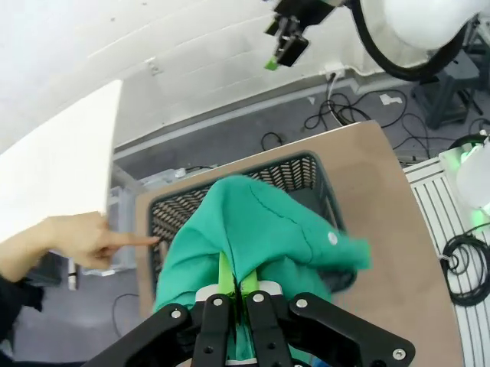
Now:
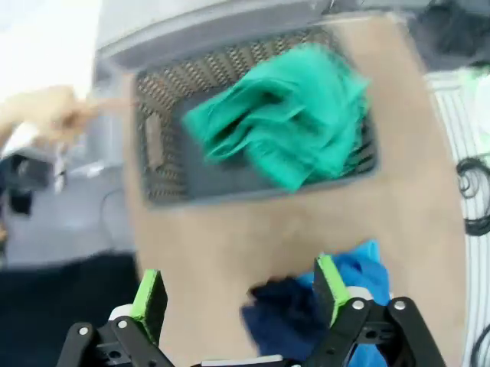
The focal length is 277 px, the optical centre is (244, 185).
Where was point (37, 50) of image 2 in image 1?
[55, 158]
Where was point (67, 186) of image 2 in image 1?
[80, 285]
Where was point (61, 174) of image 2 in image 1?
[74, 273]
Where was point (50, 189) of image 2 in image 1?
[63, 286]
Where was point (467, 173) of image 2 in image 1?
[455, 251]
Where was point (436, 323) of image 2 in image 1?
out of view
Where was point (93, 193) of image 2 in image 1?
[105, 293]
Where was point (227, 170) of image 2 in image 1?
hidden
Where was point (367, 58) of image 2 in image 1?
[349, 170]
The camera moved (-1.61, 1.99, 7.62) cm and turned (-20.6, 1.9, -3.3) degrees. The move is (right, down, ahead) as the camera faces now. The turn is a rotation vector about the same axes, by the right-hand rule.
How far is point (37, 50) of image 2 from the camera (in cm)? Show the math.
Match in image 1: (55, 158)
Lens distortion: too large to triangulate
Depth by eye ≈ 64.1 cm
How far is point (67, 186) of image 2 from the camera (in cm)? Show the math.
Match in image 1: (80, 285)
Lens distortion: too large to triangulate
Depth by eye ≈ 164.3 cm
